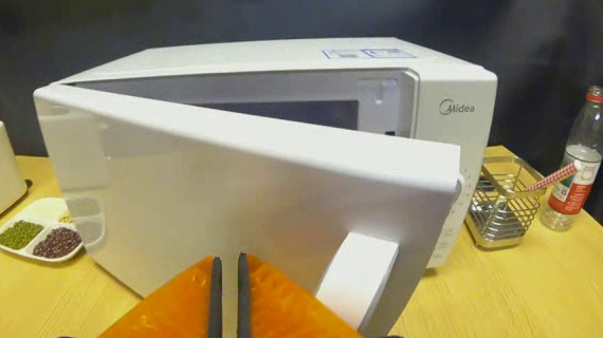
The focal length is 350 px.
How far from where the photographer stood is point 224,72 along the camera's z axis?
0.23 meters

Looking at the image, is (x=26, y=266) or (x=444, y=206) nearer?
(x=444, y=206)

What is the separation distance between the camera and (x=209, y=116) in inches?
6.17

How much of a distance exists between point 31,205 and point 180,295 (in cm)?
50.8

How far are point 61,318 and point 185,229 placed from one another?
0.24 metres

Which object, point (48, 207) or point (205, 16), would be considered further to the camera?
point (205, 16)

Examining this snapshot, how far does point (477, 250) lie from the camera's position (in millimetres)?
381

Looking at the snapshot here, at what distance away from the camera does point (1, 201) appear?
16.24 inches

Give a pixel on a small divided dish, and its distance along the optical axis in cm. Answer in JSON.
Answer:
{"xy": [39, 235], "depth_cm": 37.2}

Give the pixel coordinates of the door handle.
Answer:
[358,277]

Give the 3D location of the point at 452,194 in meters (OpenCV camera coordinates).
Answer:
(0.051, 0.011, 0.110)

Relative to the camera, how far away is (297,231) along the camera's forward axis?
0.472ft

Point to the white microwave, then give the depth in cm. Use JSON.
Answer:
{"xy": [390, 79], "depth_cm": 23.8}

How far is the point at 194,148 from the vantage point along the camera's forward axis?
148 millimetres

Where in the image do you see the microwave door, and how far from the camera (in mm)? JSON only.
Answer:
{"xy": [242, 194], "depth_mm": 147}

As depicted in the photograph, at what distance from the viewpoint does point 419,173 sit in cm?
11.4

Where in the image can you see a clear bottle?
(580,156)

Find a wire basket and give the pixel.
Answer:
[501,206]

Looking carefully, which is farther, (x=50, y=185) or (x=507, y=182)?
(x=50, y=185)

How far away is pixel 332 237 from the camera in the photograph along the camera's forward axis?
0.451ft

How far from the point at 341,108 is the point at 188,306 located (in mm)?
188

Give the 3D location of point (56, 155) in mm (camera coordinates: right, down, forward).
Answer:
(-210, -7, 246)

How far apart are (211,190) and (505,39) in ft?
2.23
